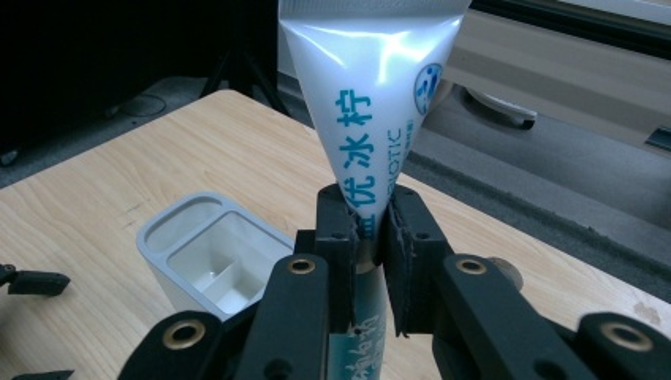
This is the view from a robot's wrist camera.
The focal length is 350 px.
Operator: Between the surface at <159, 314> and the surface at <649, 121>, which is further from where the shot was taken?
1. the surface at <159, 314>
2. the surface at <649, 121>
Robot: 2. the surface at <649, 121>
Operator: Which of the surface at <643, 154> and the surface at <472, 56> is at the greater distance from the camera?
1. the surface at <472, 56>
2. the surface at <643, 154>
Robot: 2. the surface at <643, 154>
Operator: What distance is the surface at <160, 94> from the camera at?
1. 3.1ft
2. 5.5ft
Robot: 2. 5.5ft
Operator: Work out how far the surface at <534, 159> is from the camera's viewpoint.
1. 5.2ft
2. 1.4ft
3. 10.0ft
4. 2.7ft
Robot: 1. 5.2ft
Operator: I need to know if the surface at <516, 186> is closer than 2ft to the camera.
1. Yes
2. No
Robot: 2. No
Operator: Now find how far the surface at <159, 314> is from the surface at <649, 121>.
1. 2.6ft
2. 8.1ft
3. 4.6ft
Robot: 3. 4.6ft
Operator: Estimate, in the real 3D scene, the distance from the surface at <516, 186> to the surface at <160, 94>.
1. 10.4ft
2. 5.5ft
Robot: 2. 5.5ft
